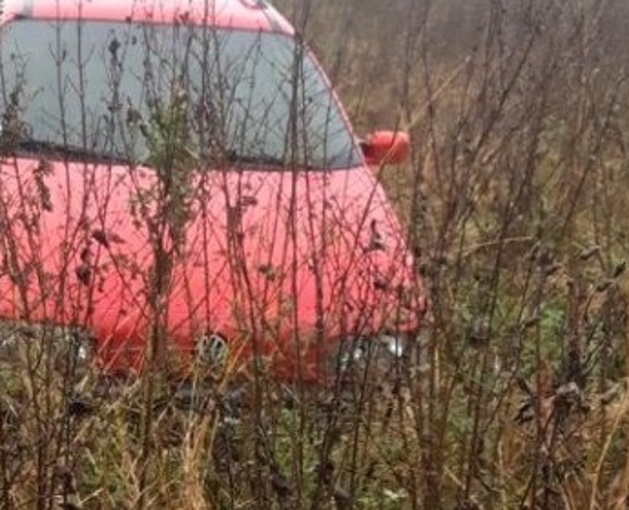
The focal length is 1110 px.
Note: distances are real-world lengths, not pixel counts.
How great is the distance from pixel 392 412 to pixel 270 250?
21.5 inches

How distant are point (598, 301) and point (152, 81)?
1825 mm

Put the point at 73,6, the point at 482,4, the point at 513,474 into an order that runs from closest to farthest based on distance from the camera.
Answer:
the point at 513,474, the point at 73,6, the point at 482,4

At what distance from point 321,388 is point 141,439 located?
0.82 meters

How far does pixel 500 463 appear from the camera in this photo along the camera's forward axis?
9.50ft

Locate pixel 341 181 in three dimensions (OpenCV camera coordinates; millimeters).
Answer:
(95, -274, 4134)

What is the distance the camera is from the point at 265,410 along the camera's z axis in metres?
2.88

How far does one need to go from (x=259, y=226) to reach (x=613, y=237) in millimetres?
2612

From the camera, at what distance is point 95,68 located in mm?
4292

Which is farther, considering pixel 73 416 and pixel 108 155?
pixel 108 155

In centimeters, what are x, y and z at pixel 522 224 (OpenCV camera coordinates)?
(91, -14, 513)

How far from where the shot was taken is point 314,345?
9.40ft

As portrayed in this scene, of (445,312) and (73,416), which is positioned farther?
(445,312)

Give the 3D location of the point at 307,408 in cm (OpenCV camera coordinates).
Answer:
(-2, 37, 272)

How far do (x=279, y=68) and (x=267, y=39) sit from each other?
1.30 ft

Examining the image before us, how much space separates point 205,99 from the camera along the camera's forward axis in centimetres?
310

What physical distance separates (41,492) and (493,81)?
193cm

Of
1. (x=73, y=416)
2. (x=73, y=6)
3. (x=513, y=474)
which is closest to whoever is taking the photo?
(x=73, y=416)

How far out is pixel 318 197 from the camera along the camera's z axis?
3.83 m

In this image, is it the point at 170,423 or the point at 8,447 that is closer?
the point at 8,447

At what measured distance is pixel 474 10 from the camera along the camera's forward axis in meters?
10.3

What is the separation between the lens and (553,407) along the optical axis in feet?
6.48

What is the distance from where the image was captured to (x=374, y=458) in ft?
10.3
